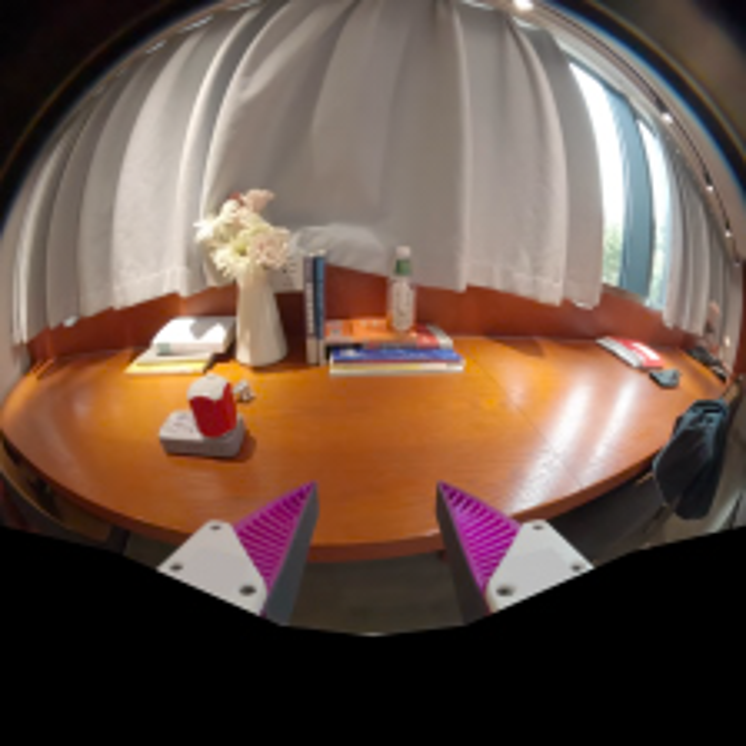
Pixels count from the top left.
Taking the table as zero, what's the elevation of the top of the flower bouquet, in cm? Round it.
~38 centimetres

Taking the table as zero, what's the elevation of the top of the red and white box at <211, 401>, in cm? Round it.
~11 centimetres

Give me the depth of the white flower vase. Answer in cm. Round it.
~61 centimetres

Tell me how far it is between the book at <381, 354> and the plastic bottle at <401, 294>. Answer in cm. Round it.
~14 centimetres

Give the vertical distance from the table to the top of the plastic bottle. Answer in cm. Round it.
~24 centimetres

